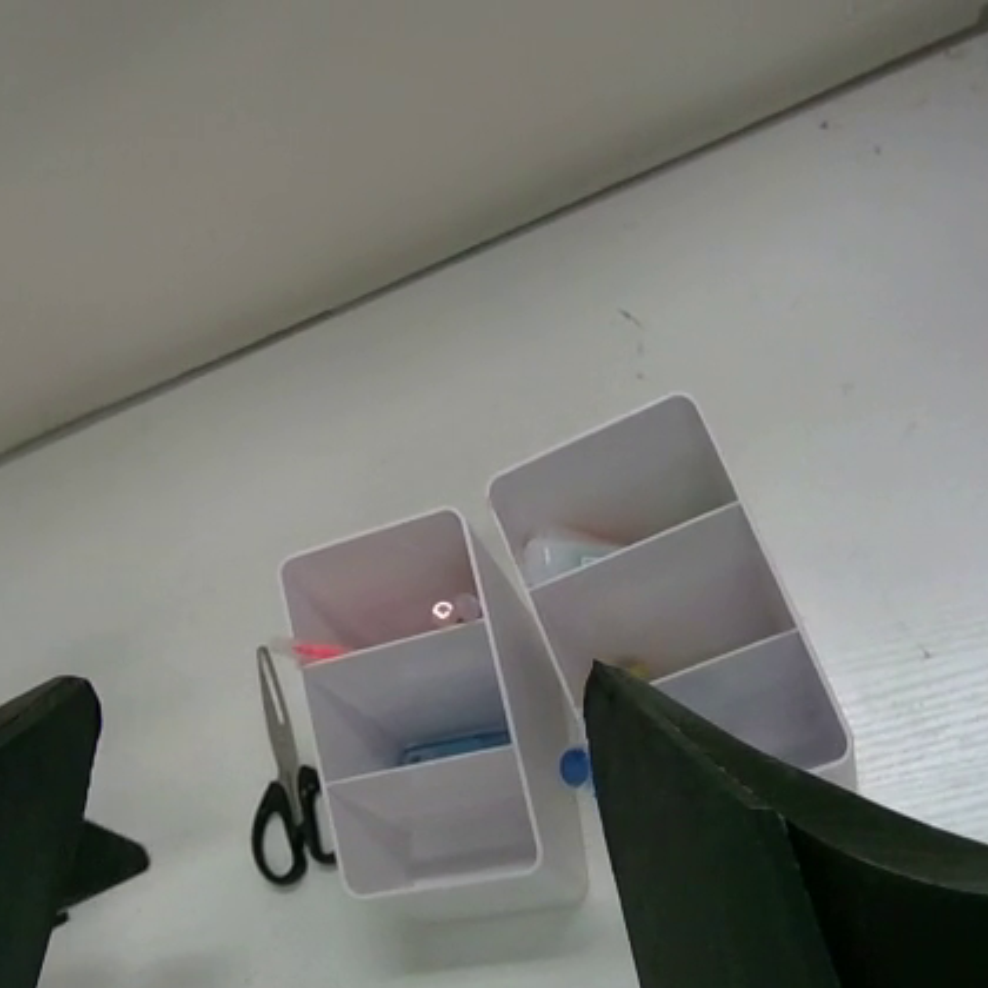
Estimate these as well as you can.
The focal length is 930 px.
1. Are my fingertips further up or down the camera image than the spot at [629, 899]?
up
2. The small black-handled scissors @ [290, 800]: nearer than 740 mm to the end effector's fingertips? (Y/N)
Y
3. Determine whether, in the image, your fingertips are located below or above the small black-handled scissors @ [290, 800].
above
